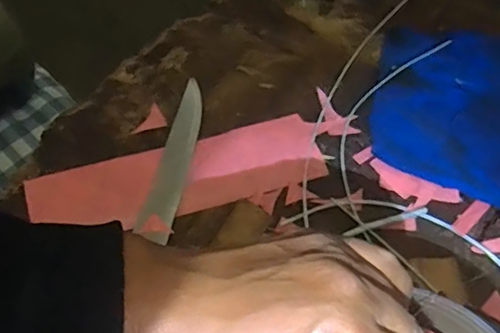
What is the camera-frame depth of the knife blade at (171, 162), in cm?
52.5
